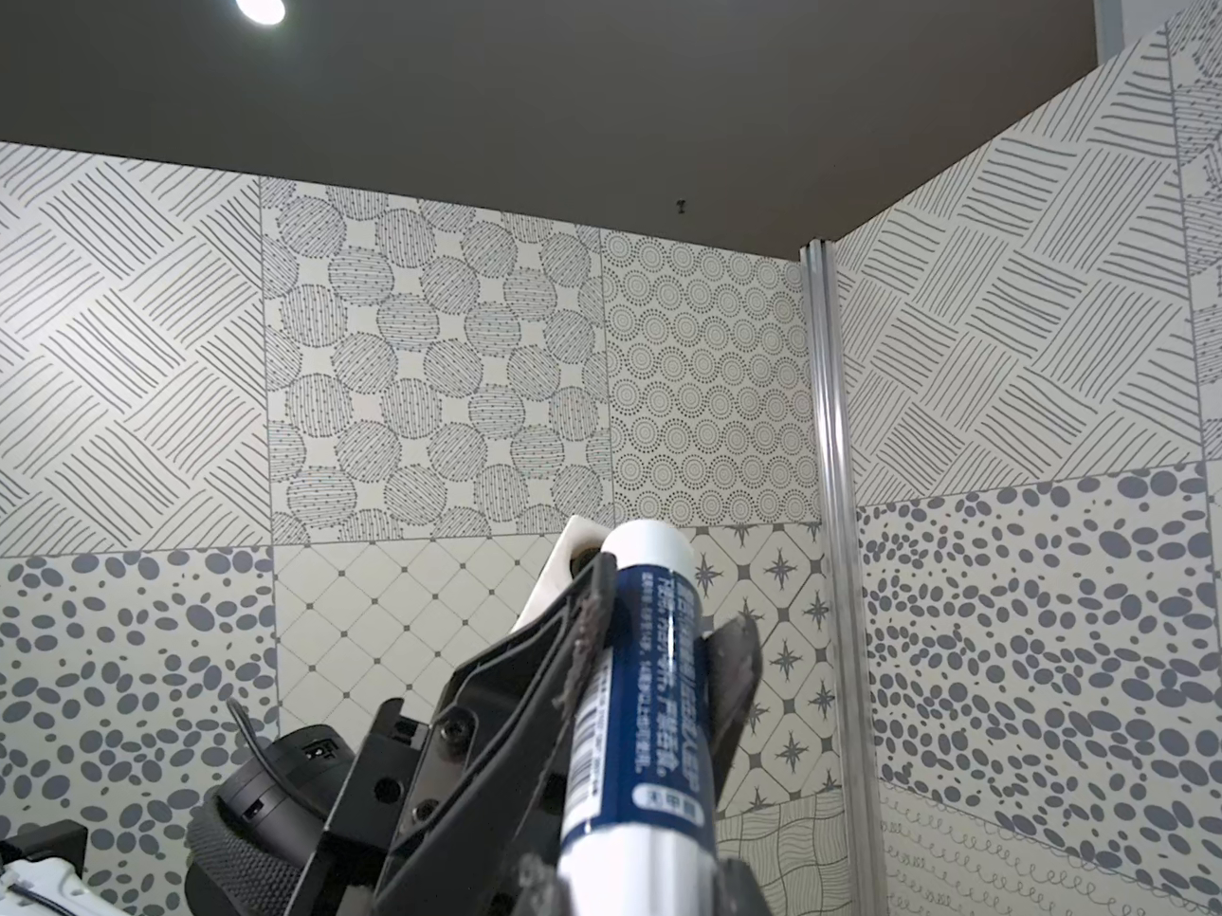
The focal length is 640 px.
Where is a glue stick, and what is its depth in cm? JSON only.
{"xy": [639, 852], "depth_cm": 8.5}
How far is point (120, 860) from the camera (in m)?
0.544
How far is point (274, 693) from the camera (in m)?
0.593
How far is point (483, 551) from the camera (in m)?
0.676
